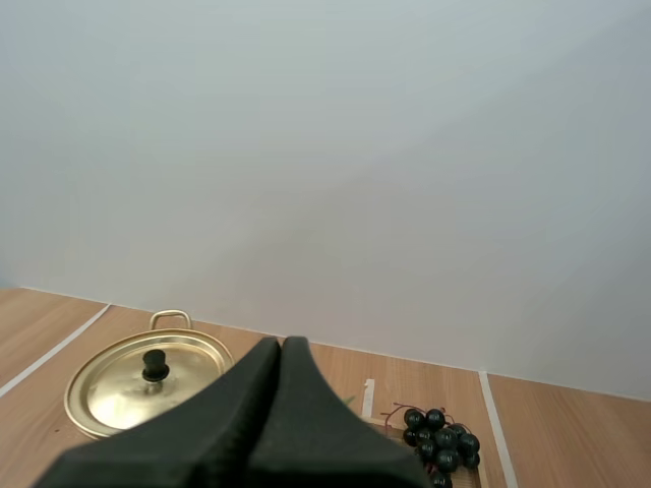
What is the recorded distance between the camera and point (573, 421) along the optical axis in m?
0.514

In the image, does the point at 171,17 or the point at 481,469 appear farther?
the point at 171,17

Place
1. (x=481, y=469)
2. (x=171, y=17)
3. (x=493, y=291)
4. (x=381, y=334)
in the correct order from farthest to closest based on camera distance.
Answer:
(x=381, y=334) → (x=493, y=291) → (x=171, y=17) → (x=481, y=469)

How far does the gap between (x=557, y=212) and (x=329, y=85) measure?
316 mm

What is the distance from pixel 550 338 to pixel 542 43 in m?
0.379

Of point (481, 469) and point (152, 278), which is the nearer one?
point (481, 469)

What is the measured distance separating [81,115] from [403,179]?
1.447 ft

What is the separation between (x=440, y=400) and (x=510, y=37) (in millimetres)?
447

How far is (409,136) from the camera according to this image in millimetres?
470

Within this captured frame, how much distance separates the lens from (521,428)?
497 mm

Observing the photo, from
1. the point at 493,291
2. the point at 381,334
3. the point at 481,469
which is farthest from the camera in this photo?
the point at 381,334

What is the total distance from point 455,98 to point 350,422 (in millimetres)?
448

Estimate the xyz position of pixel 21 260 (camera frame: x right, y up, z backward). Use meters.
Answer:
(-0.524, -0.022, -0.668)

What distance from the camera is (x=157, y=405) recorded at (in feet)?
1.293

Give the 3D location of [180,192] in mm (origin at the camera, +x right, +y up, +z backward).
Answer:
(-209, 79, -558)

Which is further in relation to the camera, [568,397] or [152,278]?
[152,278]

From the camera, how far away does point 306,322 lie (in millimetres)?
614

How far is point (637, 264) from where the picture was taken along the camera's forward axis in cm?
48.6

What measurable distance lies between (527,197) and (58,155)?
643 millimetres

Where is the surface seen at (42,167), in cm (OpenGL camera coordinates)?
(-42.4, 12.0, -57.9)

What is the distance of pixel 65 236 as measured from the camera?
2.067ft

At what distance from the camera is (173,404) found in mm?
396

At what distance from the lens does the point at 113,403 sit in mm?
394
